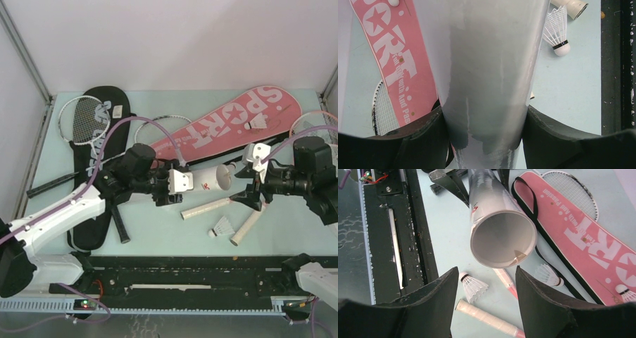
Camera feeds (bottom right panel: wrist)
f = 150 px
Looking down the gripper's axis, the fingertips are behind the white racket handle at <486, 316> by 3.2 cm.
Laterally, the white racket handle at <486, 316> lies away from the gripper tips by 0.3 cm left.
